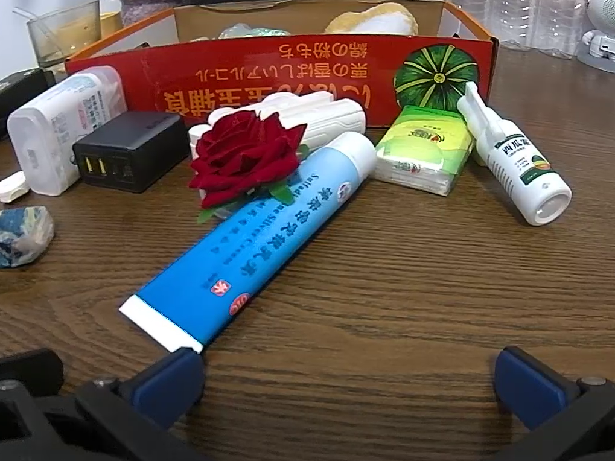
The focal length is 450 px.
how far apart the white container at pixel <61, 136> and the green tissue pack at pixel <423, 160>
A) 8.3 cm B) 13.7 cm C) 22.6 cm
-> C
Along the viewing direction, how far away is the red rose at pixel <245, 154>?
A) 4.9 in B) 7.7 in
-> B
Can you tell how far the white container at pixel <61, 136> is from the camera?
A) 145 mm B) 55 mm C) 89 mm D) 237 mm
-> D
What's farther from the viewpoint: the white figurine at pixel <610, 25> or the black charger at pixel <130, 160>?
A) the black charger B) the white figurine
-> B
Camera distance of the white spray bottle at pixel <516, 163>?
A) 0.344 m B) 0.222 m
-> B
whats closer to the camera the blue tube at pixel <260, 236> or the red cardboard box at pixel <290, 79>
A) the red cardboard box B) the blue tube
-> B
